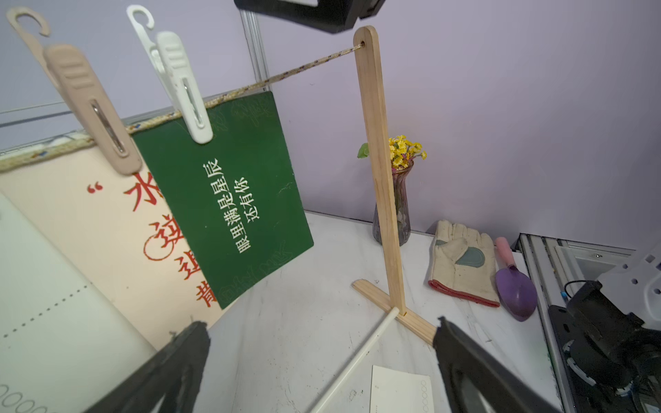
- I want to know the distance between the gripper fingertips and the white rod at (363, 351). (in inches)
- ~15.0 in
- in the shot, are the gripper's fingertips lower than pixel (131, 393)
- no
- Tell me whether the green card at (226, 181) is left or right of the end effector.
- left
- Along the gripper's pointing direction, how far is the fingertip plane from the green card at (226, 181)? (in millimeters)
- ~102 mm
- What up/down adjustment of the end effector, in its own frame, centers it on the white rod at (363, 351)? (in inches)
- 12.6 in down
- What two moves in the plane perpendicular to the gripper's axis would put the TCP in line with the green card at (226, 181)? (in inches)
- 3.0 in to the left, 0.9 in up
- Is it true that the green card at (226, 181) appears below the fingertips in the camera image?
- no
